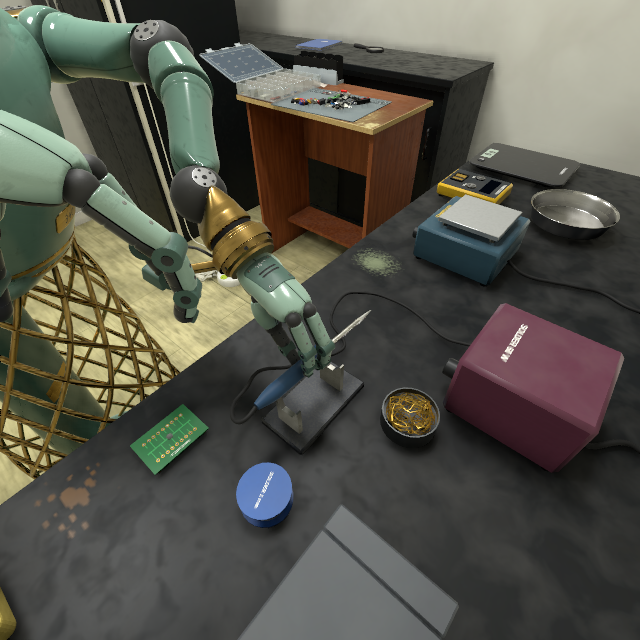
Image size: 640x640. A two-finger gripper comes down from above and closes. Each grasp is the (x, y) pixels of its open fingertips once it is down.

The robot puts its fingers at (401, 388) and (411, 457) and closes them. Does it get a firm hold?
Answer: Yes

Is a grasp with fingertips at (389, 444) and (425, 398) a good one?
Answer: No

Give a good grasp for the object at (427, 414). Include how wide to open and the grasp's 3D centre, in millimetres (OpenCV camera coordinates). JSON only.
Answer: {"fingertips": [[377, 403], [436, 445]], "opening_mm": 79, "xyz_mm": [99, 119, 429]}

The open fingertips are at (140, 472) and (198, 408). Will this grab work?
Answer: Yes

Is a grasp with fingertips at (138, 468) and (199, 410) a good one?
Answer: Yes

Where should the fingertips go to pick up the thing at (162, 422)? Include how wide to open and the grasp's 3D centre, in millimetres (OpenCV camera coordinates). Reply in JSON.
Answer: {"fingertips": [[137, 466], [203, 415]], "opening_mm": 84, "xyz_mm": [-168, 136, 423]}

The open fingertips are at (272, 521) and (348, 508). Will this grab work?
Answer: No

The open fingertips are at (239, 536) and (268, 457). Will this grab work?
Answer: Yes

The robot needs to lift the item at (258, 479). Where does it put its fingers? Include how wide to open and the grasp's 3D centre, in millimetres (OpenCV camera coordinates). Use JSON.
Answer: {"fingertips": [[229, 513], [301, 482]], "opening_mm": 75, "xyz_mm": [-54, 178, 374]}

